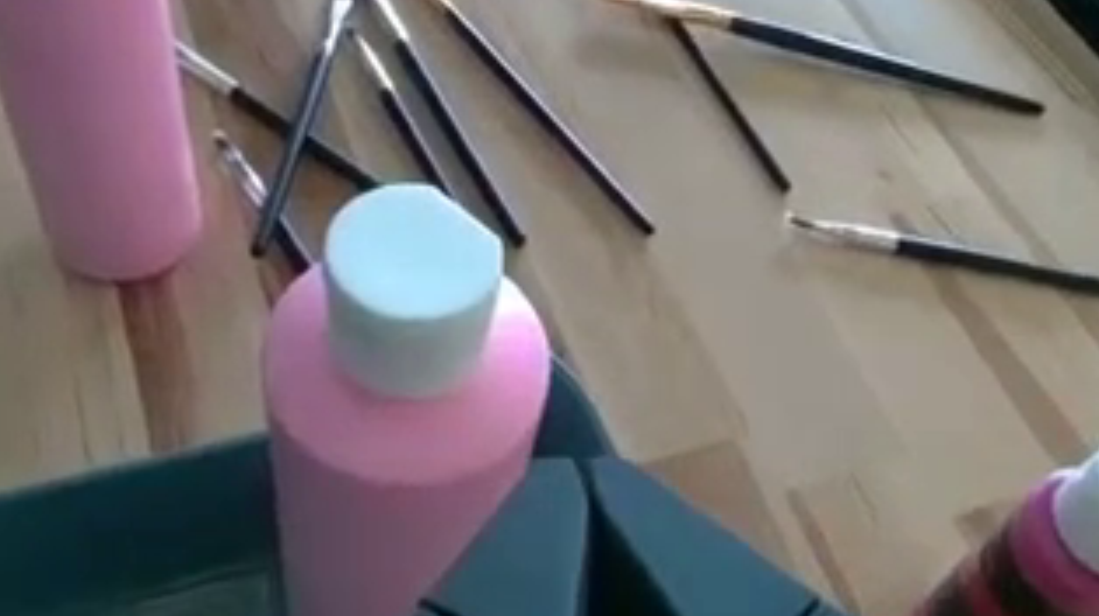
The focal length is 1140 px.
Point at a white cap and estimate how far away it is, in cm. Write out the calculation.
Location: (411, 253)
Opposite edges: (413, 187), (413, 397)
Size in pixels = 397 - 187 = 210 px
Actual size ≈ 3.2 cm
Depth = focal length * actual size / size in pixels = 1140 * 3.2 / 210 = 17.4 cm
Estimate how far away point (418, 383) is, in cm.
17.5
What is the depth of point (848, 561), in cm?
33.1
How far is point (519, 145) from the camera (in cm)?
41.5
